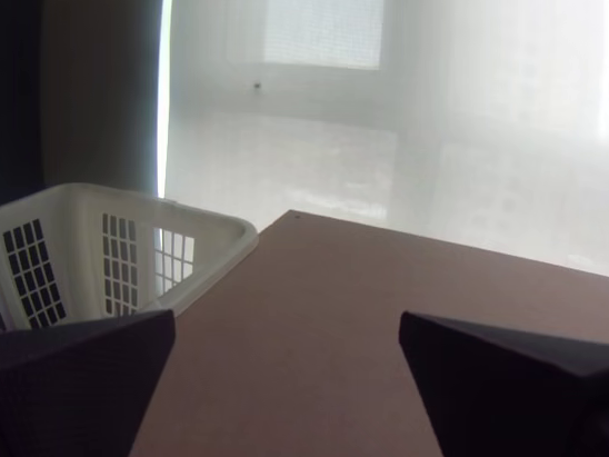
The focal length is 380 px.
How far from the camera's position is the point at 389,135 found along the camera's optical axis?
0.643 metres

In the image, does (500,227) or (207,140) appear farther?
(207,140)

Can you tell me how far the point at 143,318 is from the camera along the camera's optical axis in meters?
0.086

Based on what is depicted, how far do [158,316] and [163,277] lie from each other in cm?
50.3

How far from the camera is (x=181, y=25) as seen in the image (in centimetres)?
70.4

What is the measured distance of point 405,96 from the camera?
0.613 metres

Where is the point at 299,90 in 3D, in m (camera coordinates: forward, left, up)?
(0.670, 0.008, 0.252)

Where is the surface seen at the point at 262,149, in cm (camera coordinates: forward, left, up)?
(73.2, 8.0, 15.3)

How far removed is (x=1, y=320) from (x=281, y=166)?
0.587 meters

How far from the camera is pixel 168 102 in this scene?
2.535 ft

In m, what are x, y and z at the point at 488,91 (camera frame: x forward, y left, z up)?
(0.562, -0.311, 0.227)

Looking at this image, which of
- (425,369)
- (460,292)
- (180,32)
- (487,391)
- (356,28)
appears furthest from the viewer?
(180,32)

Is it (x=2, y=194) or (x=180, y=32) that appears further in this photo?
(x=2, y=194)

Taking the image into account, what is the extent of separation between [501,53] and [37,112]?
1253 millimetres

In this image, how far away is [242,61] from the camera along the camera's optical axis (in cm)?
68.8

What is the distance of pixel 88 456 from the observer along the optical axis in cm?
5.8

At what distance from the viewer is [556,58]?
49.9 centimetres

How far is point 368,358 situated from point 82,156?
38.61 inches

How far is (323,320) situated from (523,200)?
47.6 cm

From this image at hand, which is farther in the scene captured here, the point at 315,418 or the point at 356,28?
the point at 356,28

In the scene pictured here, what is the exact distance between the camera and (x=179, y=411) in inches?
8.32

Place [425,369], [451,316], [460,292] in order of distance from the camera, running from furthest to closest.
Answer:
1. [460,292]
2. [451,316]
3. [425,369]

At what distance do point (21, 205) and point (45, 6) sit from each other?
814 millimetres
